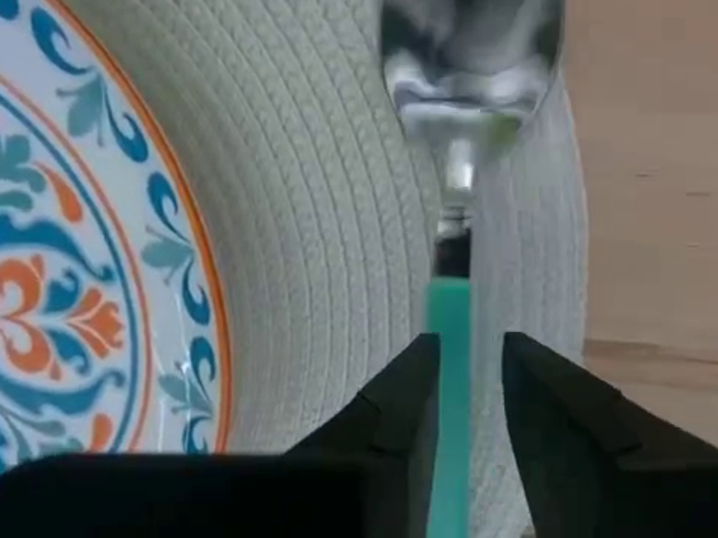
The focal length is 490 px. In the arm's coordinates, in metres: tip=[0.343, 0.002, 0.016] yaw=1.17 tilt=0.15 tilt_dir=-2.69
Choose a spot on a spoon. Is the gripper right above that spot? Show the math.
Spoon: at (458, 319)
Where the gripper would land: (470, 333)
Error right in the picture ≈ -0.004 m
Error up in the picture ≈ 0.004 m
Picture right, in the arm's axes = (cos(yaw), sin(yaw)) = (cos(1.17), sin(1.17)) = (0.390, 0.921)
Picture up, in the arm's axes = (-sin(yaw), cos(yaw)) = (-0.921, 0.390)
Move = error right × picture right + error up × picture up = -0.004 × (0.390, 0.921) + 0.004 × (-0.921, 0.390) = (-0.005, -0.002) m
New position = tip + move = (0.343, 0.002) + (-0.005, -0.002) = (0.338, 0.000) m
Length of the move = √((-0.005)² + (-0.002)²) = 0.005 m
Lined up (within 0.02 m)? 0.005 < 0.02, so yes
